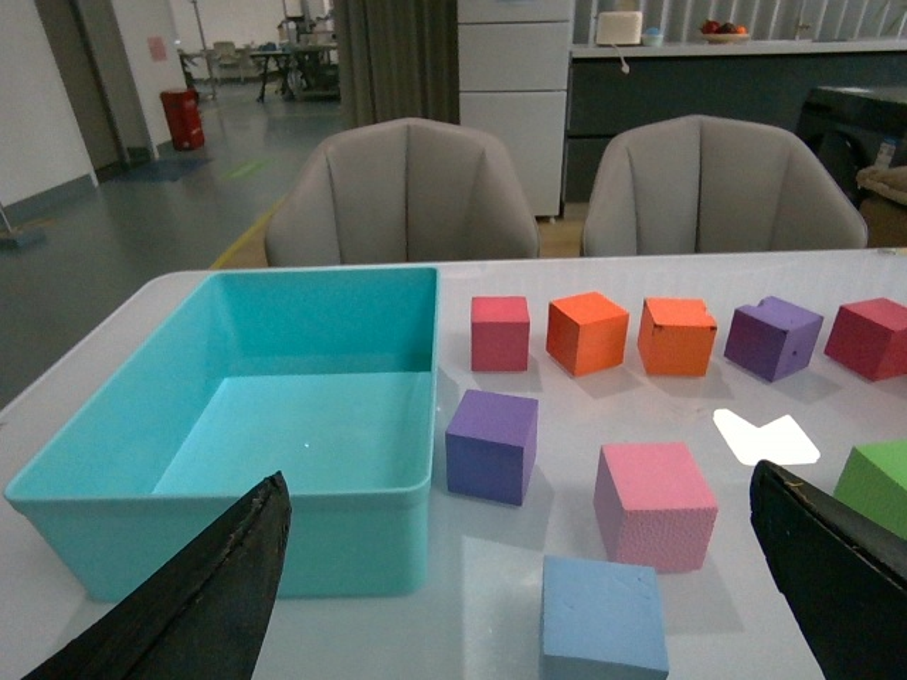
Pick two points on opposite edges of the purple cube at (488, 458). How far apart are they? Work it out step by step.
Actual span: about 8.1 cm
Endpoints: (482, 499), (498, 394)
Apparent span = sqrt((498 - 482)^2 + (499 - 394)^2) = 106 px
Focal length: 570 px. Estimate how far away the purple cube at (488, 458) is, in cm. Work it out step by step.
Depth = focal length * actual span / apparent span = 570 * 8.1 / 106 = 43.6 cm
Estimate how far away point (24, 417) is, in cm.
54.8
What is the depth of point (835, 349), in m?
0.585
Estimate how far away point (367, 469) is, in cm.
46.9
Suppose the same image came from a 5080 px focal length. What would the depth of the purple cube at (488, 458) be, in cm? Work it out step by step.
Depth = focal length * actual span / apparent span = 5080 * 8.1 / 106 = 388.2 cm
